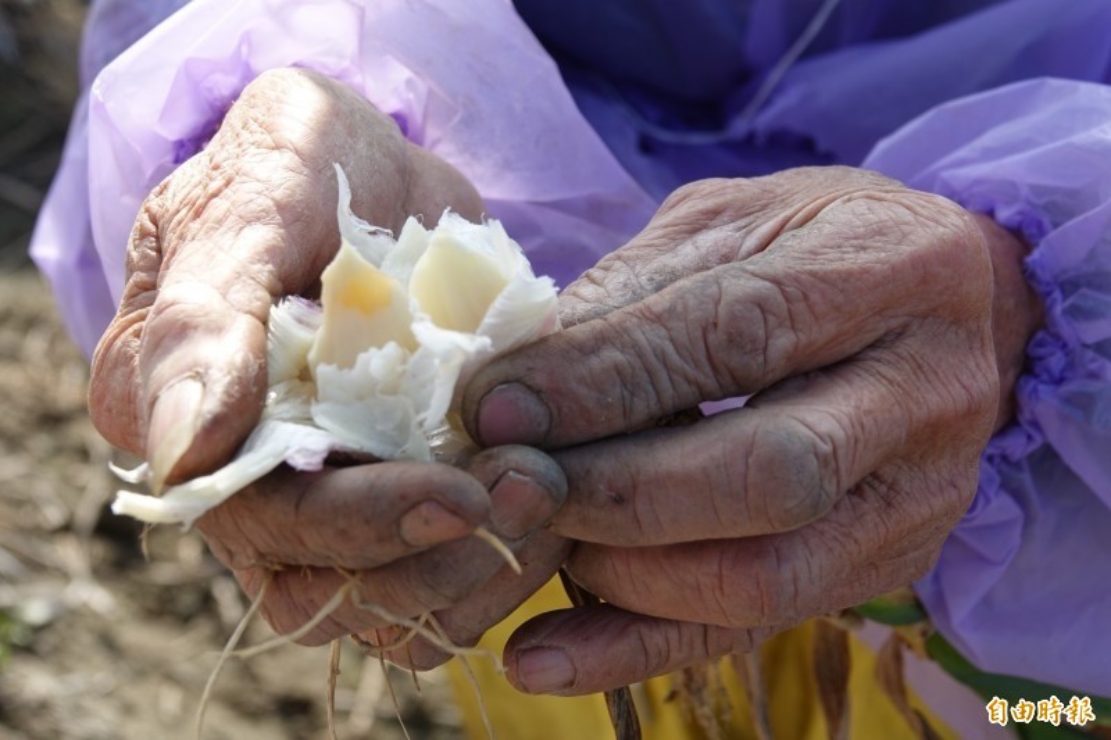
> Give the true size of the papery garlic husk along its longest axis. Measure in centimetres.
around 8.8 cm
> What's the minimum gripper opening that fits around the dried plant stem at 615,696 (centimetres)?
around 0.5 cm
